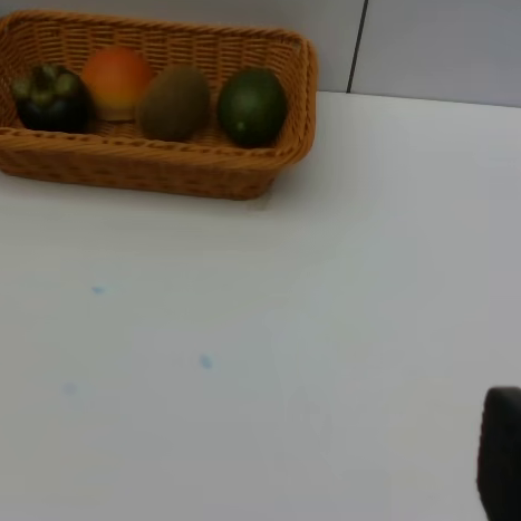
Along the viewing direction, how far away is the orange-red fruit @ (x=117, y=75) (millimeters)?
Close to 605 mm.
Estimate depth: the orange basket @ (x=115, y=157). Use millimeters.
I'd estimate 521 mm.
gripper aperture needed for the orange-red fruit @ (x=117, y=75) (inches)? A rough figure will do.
roughly 2 in
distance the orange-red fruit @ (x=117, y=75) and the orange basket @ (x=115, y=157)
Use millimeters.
119 mm
